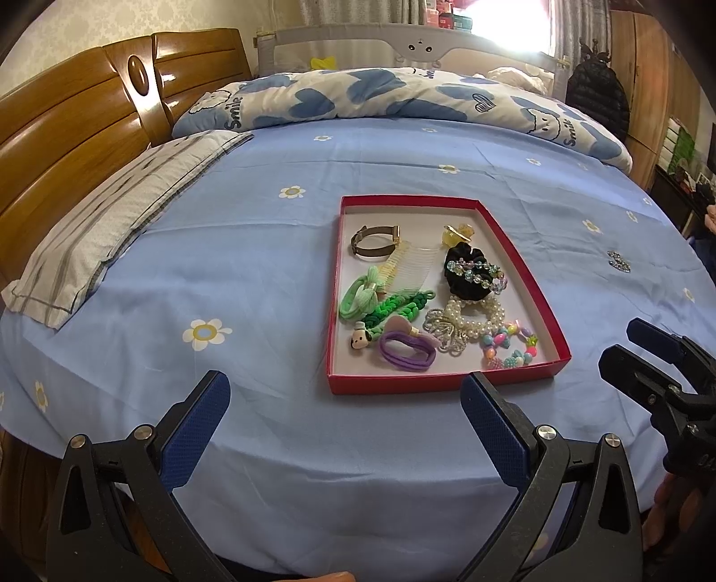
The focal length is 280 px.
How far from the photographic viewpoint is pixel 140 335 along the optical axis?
24.3 cm

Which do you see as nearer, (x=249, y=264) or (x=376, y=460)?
(x=376, y=460)

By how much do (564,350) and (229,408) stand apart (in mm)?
290

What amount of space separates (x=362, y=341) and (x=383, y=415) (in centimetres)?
6.2

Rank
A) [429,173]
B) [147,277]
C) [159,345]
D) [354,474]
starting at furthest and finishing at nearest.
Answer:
[429,173] → [147,277] → [159,345] → [354,474]

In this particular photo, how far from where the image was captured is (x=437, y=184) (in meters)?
0.453

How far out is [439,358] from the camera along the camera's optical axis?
222mm

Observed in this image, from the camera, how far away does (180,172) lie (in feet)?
1.692

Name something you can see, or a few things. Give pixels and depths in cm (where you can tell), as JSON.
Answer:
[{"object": "blue flowered bedsheet", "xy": [251, 251], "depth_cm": 34.0}, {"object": "shallow red box", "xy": [448, 383], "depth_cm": 18.8}, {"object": "purple hair tie", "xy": [407, 354]}, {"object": "comb", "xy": [412, 269], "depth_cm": 30.4}]

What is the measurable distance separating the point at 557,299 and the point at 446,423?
0.216 m

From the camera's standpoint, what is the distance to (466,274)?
242mm

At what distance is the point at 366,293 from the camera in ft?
0.775

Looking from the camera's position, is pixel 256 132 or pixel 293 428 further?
pixel 256 132

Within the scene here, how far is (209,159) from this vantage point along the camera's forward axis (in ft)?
1.951

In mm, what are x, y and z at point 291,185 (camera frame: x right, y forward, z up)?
(-98, 469, 200)

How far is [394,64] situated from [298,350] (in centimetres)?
168.3

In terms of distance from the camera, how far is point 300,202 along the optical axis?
424 millimetres

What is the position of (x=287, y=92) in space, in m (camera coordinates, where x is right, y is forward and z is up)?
(-0.197, 0.741, 0.688)
